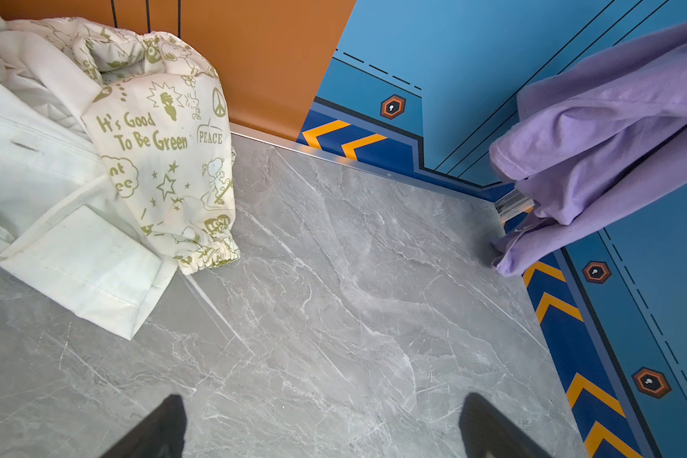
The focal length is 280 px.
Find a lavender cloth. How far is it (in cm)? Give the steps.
Position in the image: (601, 113)
Opposite edges: (578, 63), (653, 201)
Span in the image = sqrt((653 - 578)**2 + (201 - 63)**2) = 157 px
True span ~ 21.0 cm
Distance from the camera = focal length * true span / span in the image = 280 * 21.0 / 157 = 37.5 cm
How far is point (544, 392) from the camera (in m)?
0.527
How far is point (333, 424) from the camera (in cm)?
34.5
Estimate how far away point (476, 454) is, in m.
0.089
